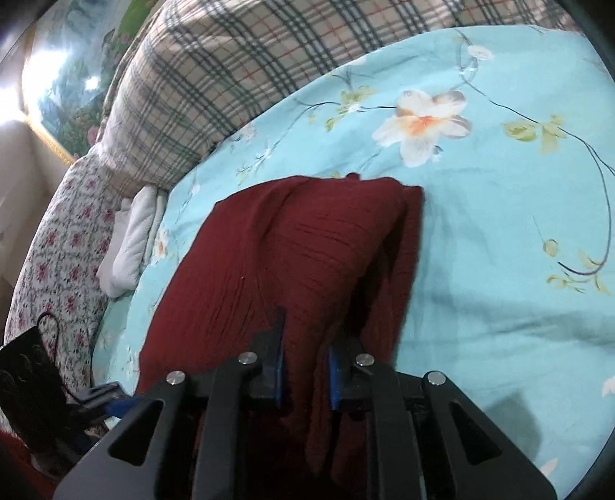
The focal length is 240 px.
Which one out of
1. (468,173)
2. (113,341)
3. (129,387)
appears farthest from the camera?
(113,341)

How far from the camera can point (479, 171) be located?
0.416ft

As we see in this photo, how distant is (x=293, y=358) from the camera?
0.088 m

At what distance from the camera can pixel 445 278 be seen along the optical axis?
0.114 meters

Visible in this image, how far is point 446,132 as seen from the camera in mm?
157

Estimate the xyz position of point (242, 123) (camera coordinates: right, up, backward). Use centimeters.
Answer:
(-12.1, 24.7, -39.3)

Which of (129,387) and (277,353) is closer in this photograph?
(277,353)

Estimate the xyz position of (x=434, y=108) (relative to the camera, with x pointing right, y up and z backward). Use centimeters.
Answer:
(12.6, 14.1, -17.3)

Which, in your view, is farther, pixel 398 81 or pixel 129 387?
pixel 129 387

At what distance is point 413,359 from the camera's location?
102 millimetres

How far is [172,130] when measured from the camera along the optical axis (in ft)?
1.358

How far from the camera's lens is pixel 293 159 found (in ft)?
0.952

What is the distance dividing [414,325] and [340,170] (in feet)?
0.571

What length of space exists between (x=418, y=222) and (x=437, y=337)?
7.2 centimetres

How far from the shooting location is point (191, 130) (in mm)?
418

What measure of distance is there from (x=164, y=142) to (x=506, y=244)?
2.038 ft

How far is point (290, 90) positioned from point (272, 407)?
41.1cm
